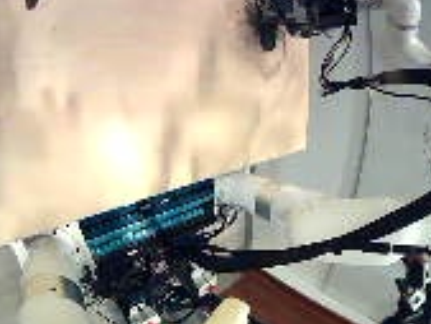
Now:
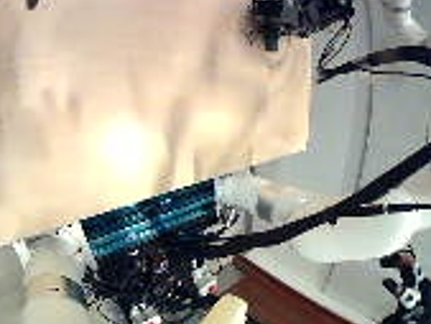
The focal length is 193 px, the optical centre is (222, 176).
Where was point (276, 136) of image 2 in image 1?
[275, 136]
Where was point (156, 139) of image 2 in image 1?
[155, 138]
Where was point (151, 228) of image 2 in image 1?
[148, 228]
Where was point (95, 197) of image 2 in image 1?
[95, 199]
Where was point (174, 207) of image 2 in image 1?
[171, 207]
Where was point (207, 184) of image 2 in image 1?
[204, 184]
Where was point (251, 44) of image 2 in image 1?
[249, 43]
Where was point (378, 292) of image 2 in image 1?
[378, 291]
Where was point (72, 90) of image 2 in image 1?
[71, 90]
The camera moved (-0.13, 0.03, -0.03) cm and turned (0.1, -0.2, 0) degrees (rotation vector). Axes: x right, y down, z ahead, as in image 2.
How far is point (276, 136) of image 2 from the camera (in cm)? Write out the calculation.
Same point in image 1: (275, 136)
Lens distortion: small
Without the rotation = (275, 136) rotated by (-0.1, 0.2, 0) degrees = (276, 136)
Parallax in x = 276 - 276 = 0 px, too small to triangulate
Estimated depth: about 56.7 cm
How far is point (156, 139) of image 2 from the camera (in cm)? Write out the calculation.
Same point in image 1: (155, 138)
Lens distortion: small
Without the rotation = (155, 138) rotated by (-0.1, 0.2, 0) degrees = (156, 138)
Parallax in y = 138 - 139 = -1 px, too small to triangulate
Estimated depth: about 32.3 cm
